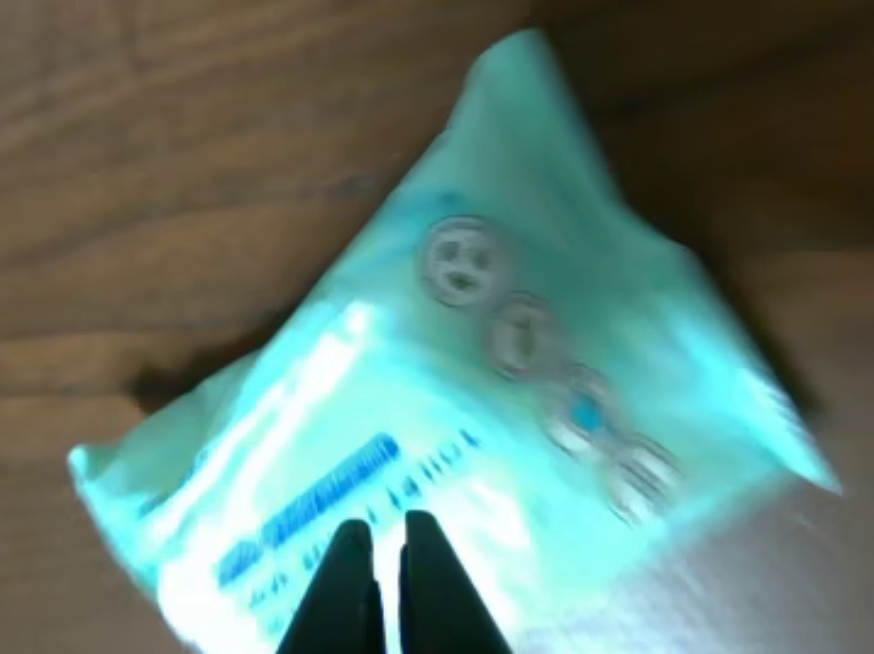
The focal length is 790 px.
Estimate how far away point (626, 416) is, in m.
0.122
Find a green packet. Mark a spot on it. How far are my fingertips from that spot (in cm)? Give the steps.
Where the fingertips would meet: at (364, 587), depth ≈ 9.5 cm
Green packet: at (511, 381), depth ≈ 12.2 cm
Ahead = object depth − fingertip depth = 12.2 − 9.5 = 2.7 cm
Right of the fingertips ≈ 2.3 cm
Down from the fingertips ≈ -2.2 cm
Total distance = √(ahead² + right² + down²) = √(2.7² + 2.3² + (-2.2)²) = 4.2 cm
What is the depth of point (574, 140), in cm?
11.9
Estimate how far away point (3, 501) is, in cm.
19.9
